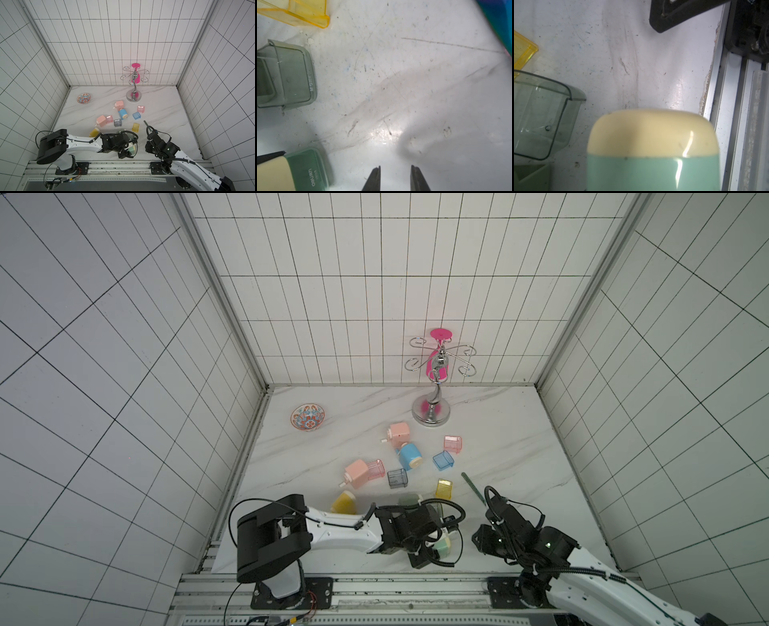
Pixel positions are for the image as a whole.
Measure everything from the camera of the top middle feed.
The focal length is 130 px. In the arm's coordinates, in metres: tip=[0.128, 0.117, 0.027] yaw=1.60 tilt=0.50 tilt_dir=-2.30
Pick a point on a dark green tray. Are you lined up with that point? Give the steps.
Dark green tray: at (307, 175)
Going straight down, the gripper lands at: (405, 159)
Gap right in the image ≈ -0.092 m
Gap up in the image ≈ -0.024 m
Image right, in the arm's axes = (cos(yaw), sin(yaw)) = (cos(1.60), sin(1.60)) = (-0.029, 1.000)
Image up, in the arm's axes = (-sin(yaw), cos(yaw)) = (-1.000, -0.029)
Move = gap right · image right + gap up · image up = -0.092 · (-0.029, 1.000) + (-0.024) · (-1.000, -0.029) = (0.027, -0.091) m
Goal = tip + move = (0.128, 0.117) + (0.027, -0.091) = (0.155, 0.026) m
Distance to move = √(0.027² + (-0.091)²) = 0.095 m
Lined up (within 0.02 m)? 0.095 ≥ 0.02, so no
